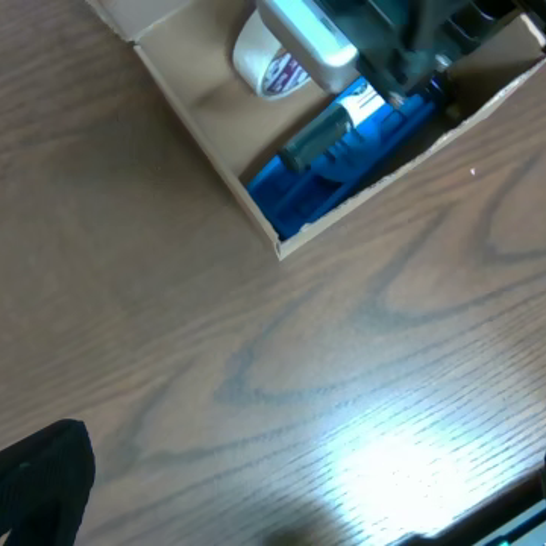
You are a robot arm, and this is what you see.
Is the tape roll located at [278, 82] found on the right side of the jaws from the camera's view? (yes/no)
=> No
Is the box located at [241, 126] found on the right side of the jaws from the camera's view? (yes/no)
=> No
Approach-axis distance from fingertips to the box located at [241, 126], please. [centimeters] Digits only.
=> 30.3
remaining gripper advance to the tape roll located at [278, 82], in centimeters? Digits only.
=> 29.7
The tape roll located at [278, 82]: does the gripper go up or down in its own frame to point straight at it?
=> up
